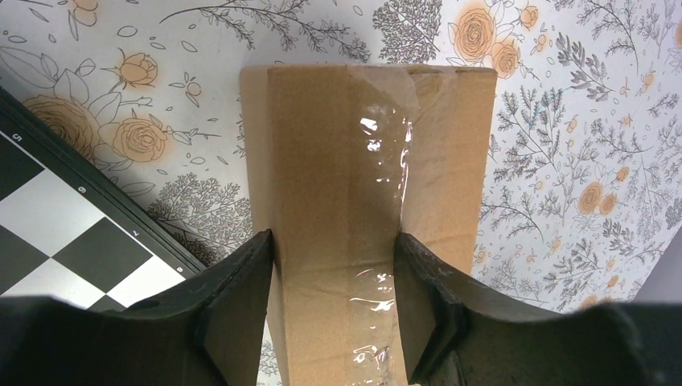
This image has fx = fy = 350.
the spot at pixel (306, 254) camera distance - 13.4 centimetres
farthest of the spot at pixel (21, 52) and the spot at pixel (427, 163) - The spot at pixel (21, 52)
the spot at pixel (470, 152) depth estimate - 14.4 centimetres
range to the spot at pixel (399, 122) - 12.5 centimetres
